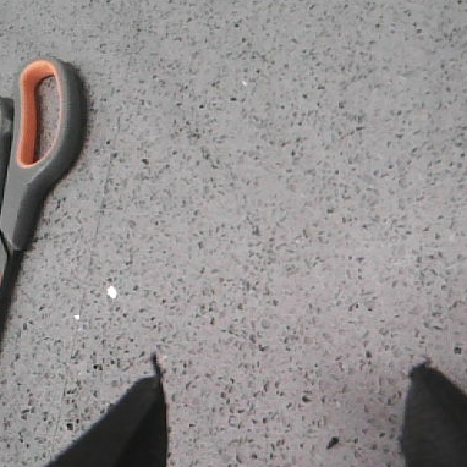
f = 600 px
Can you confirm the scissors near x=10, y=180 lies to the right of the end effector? No
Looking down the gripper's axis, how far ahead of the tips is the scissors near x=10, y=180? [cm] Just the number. 18.3
